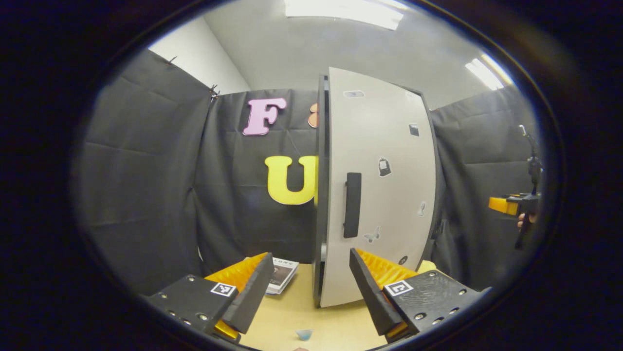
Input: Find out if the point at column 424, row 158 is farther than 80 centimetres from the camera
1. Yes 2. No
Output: 2.
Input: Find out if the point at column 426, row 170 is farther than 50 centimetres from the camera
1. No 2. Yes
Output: 1.
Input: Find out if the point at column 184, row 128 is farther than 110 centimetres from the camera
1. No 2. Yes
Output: 1.
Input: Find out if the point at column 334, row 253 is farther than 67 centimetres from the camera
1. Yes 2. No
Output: 2.
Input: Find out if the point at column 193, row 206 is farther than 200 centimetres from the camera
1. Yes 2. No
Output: 2.
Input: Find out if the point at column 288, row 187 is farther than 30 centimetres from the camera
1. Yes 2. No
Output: 1.
